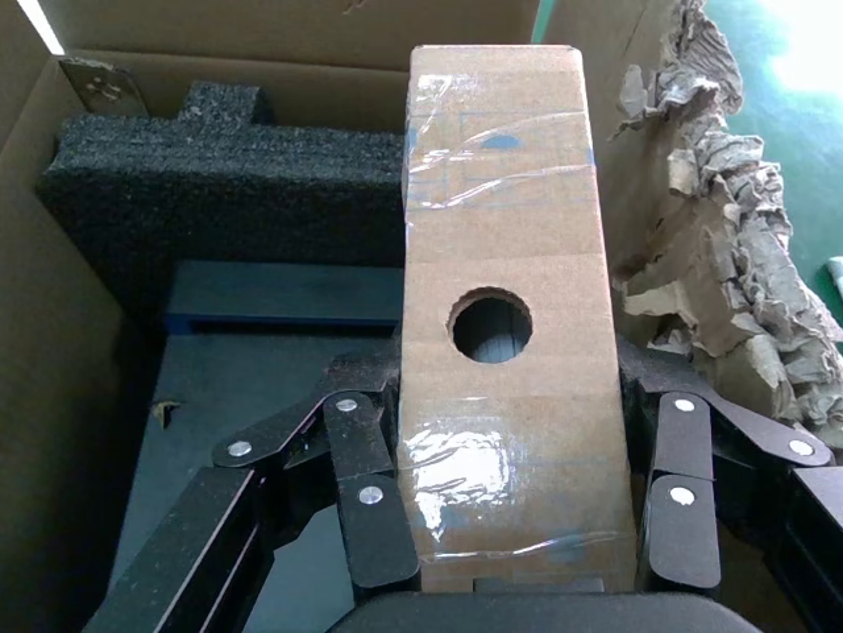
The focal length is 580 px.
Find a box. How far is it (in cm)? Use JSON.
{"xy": [511, 447], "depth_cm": 12.1}
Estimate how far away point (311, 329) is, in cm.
39.4
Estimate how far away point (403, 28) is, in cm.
34.5
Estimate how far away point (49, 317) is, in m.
0.33
